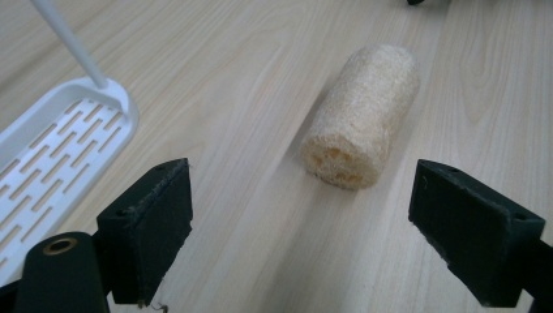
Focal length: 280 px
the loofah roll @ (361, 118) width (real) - 4.3 centimetres
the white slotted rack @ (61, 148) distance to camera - 18.8 centimetres
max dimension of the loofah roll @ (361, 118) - 9.1 centimetres
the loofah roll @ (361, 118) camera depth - 14.5 centimetres
